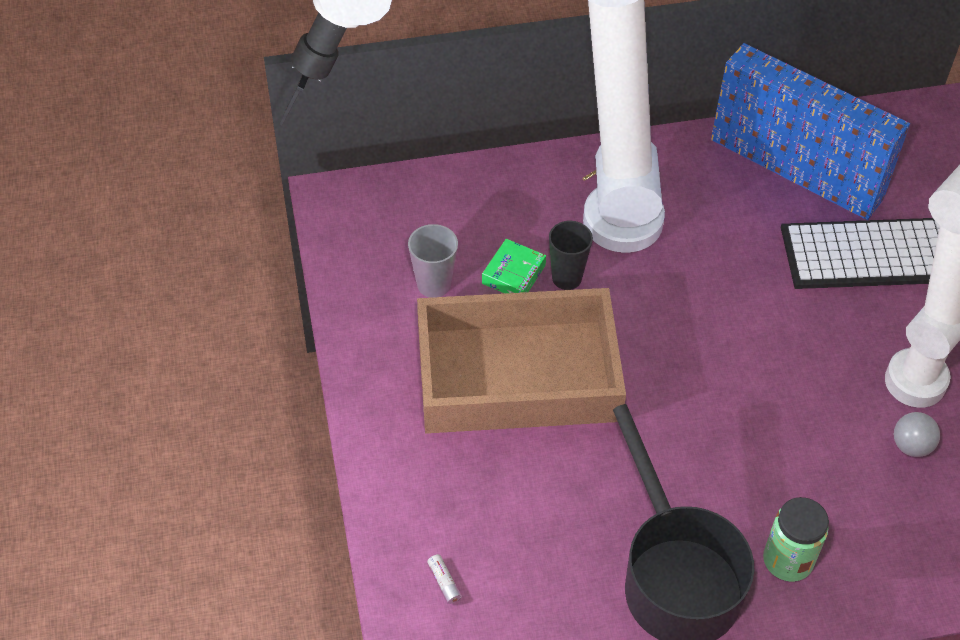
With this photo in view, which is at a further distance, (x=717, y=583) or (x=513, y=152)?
(x=513, y=152)

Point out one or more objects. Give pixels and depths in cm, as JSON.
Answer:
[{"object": "keyboard", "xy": [860, 252], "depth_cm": 244.2}, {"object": "cup", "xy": [569, 253], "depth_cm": 232.2}]

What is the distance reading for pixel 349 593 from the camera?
2849 millimetres

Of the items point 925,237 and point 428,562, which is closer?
point 428,562

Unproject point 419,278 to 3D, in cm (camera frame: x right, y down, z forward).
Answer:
(-9.6, -6.6, 236.3)

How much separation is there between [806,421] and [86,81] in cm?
214.5

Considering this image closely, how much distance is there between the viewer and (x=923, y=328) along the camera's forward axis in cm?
215.6

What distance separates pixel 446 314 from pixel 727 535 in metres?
0.561

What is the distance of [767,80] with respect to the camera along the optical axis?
2.432m

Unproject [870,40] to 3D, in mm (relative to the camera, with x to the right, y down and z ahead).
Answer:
(720, -515, 2738)

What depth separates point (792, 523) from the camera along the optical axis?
6.636 ft

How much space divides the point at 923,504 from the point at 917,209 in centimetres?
57.5

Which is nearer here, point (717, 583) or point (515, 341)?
point (717, 583)

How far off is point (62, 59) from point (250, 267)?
838mm

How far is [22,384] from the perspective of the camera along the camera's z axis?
3.123m

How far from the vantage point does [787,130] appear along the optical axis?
2477 mm

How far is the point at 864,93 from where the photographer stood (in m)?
2.855

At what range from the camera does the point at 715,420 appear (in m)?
2.267
